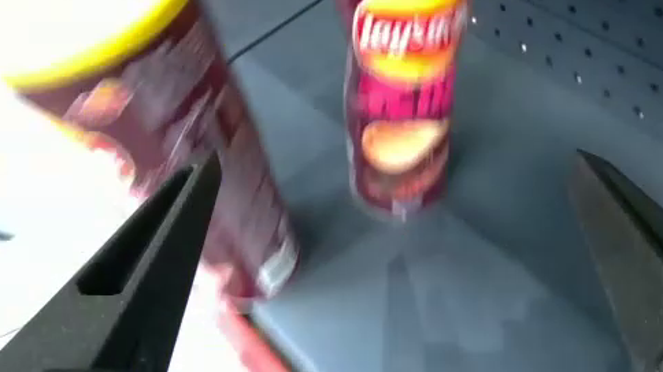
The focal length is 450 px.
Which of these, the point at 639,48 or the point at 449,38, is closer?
the point at 449,38

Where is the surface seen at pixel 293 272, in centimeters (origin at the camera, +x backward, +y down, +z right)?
(-29.1, 5.6, -2.4)

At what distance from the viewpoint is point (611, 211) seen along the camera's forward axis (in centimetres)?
9.9

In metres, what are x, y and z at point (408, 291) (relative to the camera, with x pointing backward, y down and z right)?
(-0.277, 0.066, 0.047)

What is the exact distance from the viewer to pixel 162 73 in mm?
113

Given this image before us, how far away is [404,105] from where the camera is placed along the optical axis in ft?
0.631

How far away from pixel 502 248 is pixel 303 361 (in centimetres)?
14.2

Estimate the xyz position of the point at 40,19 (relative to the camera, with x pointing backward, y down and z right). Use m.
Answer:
(-0.103, -0.037, -0.065)

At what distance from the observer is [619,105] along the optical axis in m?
0.325

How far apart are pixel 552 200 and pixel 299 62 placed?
231 mm

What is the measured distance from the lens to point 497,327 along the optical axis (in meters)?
0.261

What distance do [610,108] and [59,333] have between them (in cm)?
37.3

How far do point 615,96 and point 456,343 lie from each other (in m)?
0.220

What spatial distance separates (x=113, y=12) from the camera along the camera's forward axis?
0.333 feet

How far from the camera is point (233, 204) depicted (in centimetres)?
18.1

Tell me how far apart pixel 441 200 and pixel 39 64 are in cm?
25.3

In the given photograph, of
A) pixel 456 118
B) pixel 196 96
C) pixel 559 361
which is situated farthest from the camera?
pixel 456 118

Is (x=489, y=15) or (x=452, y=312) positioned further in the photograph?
(x=489, y=15)

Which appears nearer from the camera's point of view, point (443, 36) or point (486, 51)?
point (443, 36)

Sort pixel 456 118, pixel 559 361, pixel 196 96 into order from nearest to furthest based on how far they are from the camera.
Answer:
pixel 196 96
pixel 559 361
pixel 456 118

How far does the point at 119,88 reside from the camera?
108 mm

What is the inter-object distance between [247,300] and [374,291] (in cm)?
7.7

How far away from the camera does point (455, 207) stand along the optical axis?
30.4 cm
